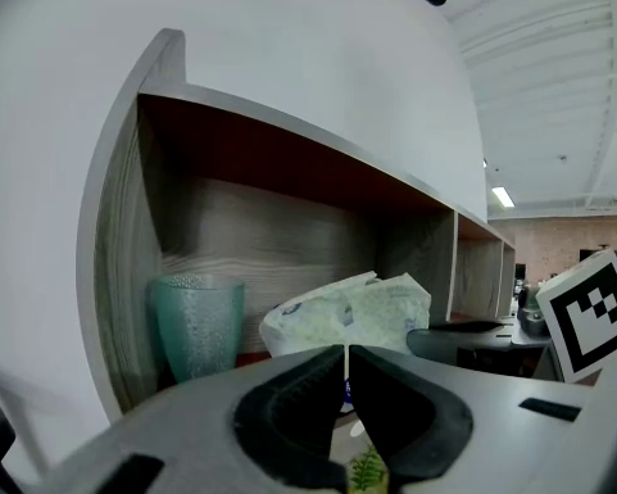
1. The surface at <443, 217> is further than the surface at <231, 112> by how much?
about 11.4cm
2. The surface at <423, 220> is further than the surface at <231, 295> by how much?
about 8.3cm
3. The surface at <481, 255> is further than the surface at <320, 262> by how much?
about 8.7cm
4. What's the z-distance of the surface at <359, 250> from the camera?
about 29.6cm
